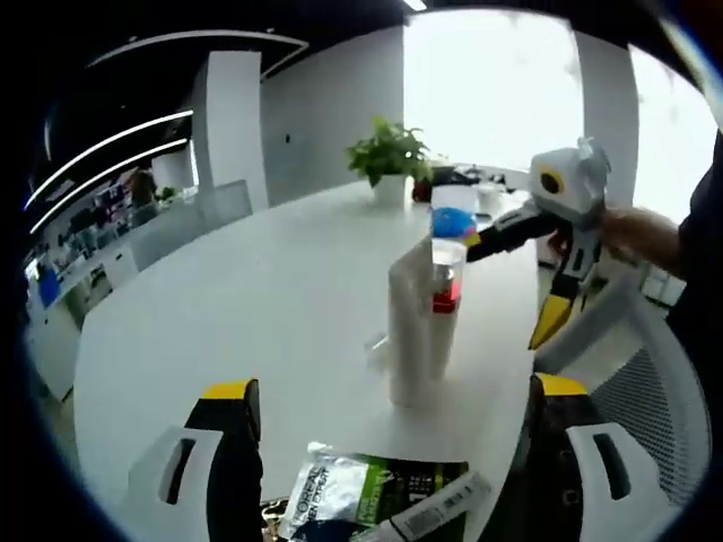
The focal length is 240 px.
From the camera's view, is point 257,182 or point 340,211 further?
point 257,182

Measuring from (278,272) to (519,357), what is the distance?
0.490m

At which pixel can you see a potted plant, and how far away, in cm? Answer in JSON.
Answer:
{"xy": [388, 158], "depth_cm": 83.3}

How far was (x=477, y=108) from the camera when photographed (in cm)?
162.0

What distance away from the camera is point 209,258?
594 mm

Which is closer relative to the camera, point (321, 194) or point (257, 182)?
point (321, 194)

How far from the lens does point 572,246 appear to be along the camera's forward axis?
6.74 inches

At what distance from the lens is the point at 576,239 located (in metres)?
0.169

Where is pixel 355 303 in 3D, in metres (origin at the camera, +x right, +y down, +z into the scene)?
(-0.052, 0.042, 0.400)

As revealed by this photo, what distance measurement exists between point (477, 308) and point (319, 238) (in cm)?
47.6

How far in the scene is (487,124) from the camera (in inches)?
65.31

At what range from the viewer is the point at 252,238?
0.700 m

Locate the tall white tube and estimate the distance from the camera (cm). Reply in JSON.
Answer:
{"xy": [407, 328], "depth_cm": 14.6}

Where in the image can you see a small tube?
[435,514]

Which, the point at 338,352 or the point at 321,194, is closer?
the point at 338,352

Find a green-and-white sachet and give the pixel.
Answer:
[339,491]

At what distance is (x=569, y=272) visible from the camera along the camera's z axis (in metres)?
0.163

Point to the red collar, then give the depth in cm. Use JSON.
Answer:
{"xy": [446, 299], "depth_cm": 19.1}

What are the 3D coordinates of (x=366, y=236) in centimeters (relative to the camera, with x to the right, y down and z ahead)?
(-5.4, -11.6, 65.9)

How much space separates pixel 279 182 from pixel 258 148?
0.747 metres

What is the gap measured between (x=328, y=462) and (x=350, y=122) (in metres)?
2.698

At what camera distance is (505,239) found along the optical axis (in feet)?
0.783

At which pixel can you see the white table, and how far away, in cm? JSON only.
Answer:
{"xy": [249, 305], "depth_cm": 39.5}
